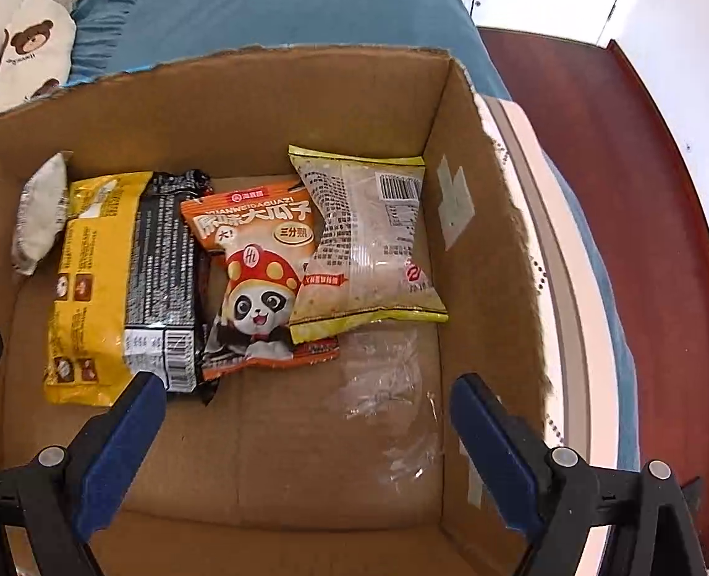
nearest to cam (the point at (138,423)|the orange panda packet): the point at (138,423)
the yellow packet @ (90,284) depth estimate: 19 centimetres
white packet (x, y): (41,213)
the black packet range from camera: 20 centimetres
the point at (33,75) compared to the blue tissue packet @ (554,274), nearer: can't see any blue tissue packet
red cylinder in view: no
